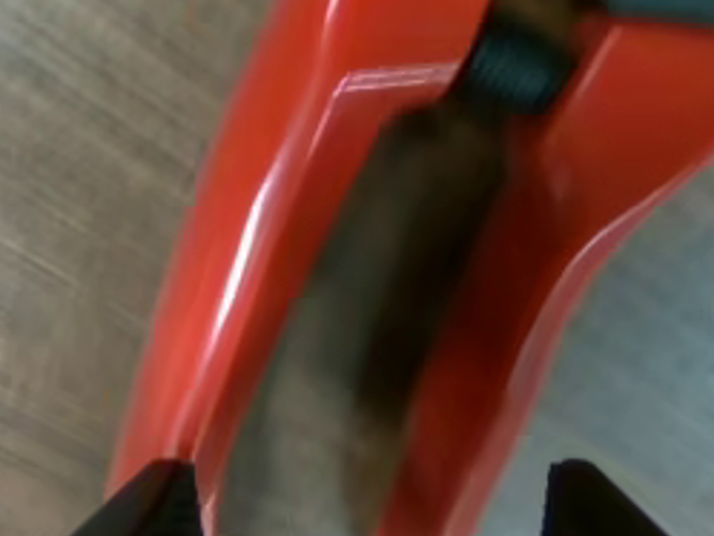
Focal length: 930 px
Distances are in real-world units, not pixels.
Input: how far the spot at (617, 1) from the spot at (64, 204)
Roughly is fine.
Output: About 7 cm, straight-line.
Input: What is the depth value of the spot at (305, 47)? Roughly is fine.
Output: 9 cm or so.
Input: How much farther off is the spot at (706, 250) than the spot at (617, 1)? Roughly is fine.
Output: By about 3 cm.
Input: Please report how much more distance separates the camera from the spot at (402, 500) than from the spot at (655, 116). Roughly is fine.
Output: Around 3 cm, I think.
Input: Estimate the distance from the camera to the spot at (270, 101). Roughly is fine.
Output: About 9 cm from the camera.
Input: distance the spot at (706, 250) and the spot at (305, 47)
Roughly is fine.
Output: Approximately 7 cm.
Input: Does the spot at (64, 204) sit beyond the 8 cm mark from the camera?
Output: yes
